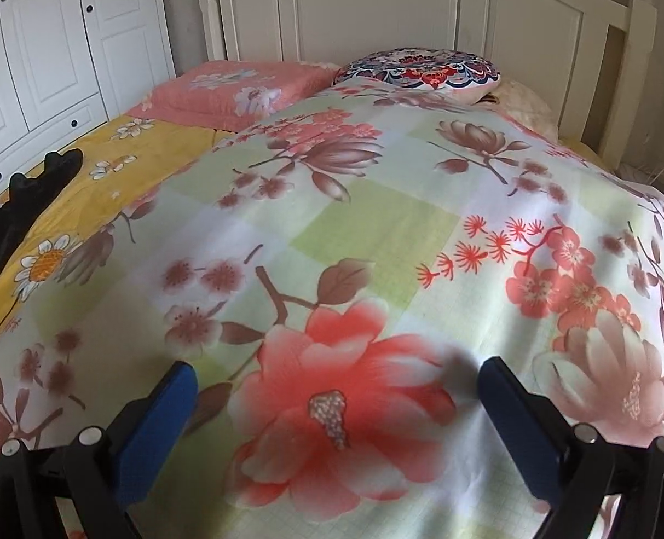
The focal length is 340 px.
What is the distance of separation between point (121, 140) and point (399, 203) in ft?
3.384

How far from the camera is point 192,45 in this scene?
4.310 ft

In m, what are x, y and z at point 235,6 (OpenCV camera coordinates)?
(-0.386, -1.041, 1.001)

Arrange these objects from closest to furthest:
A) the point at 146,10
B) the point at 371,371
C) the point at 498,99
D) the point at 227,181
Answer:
the point at 371,371 < the point at 227,181 < the point at 498,99 < the point at 146,10

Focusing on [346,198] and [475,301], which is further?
[346,198]

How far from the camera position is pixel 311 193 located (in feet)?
0.561

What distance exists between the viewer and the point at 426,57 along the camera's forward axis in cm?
63.4

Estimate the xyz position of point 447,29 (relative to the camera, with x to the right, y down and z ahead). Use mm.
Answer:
(311, -655, 713)

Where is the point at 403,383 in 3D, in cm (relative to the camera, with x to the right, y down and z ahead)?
(2.3, 3.7, 10.5)

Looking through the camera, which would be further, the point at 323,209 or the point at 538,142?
the point at 538,142

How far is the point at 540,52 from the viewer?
608mm

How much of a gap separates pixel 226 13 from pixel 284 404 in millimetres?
1502

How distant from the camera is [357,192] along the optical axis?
0.554ft

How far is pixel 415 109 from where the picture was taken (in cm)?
24.3

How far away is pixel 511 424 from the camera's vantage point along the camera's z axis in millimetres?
78

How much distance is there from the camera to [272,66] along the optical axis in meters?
0.991

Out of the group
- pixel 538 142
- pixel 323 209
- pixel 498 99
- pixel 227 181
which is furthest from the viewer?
pixel 498 99

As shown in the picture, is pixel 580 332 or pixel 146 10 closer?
pixel 580 332

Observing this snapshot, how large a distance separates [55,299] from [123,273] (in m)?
0.049

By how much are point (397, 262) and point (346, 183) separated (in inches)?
2.34

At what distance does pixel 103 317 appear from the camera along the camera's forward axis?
0.411 ft

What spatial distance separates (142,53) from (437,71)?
61.73 inches

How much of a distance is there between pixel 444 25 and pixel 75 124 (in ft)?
5.237
